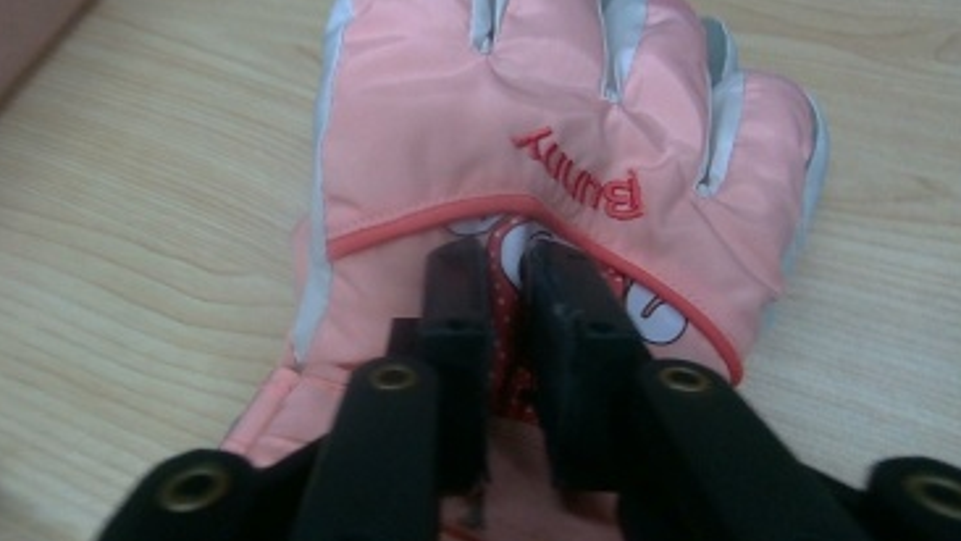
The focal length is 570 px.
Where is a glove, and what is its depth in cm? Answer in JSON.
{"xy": [539, 103], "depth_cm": 11.6}
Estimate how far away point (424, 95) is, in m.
0.12
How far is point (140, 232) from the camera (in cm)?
20.1
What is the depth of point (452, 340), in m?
0.08
